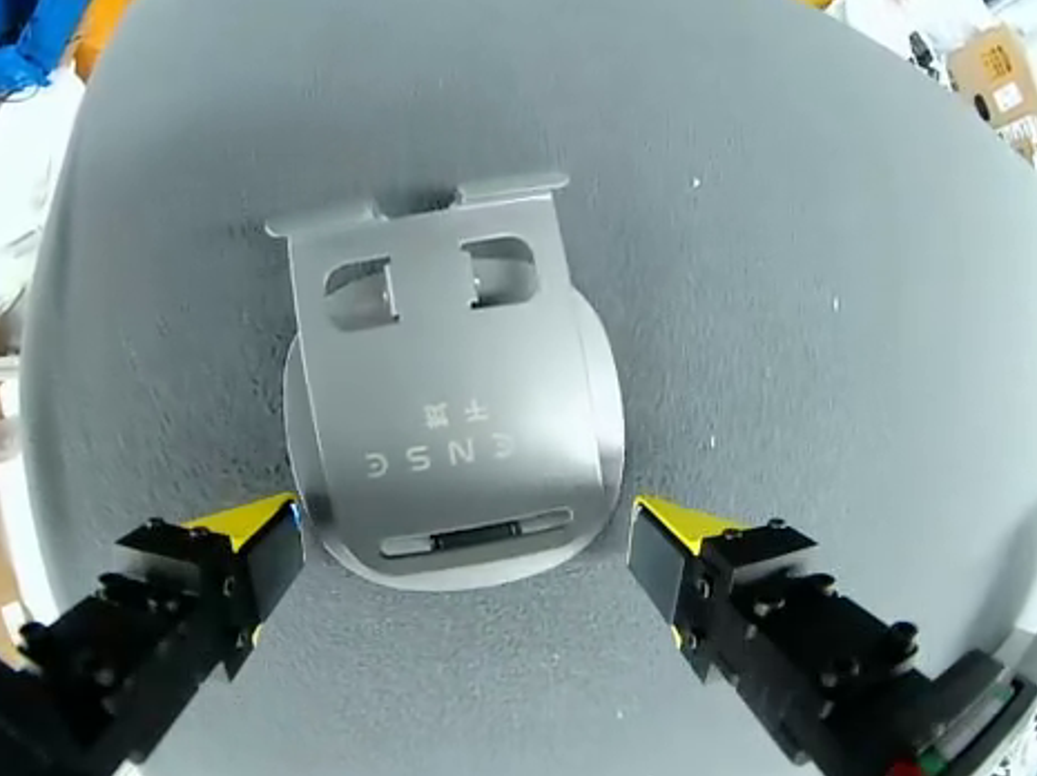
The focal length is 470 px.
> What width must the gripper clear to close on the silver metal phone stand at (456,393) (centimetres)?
Probably around 8.3cm.
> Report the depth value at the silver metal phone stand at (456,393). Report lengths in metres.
That's 0.096m.
